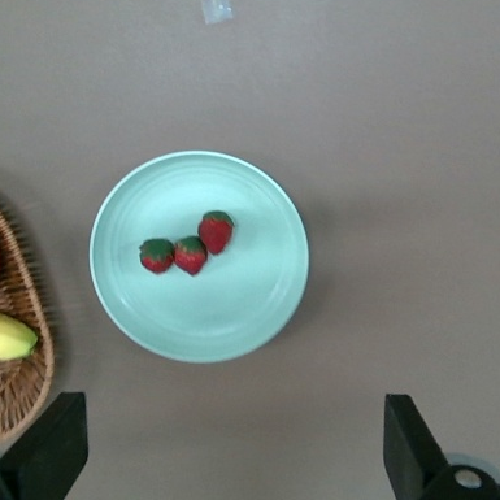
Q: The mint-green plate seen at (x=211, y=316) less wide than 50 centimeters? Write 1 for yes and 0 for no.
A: 1
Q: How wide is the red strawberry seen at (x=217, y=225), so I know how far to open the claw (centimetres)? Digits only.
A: 3.2
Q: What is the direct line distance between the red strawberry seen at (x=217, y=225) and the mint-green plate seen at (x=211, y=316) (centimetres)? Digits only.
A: 10.1
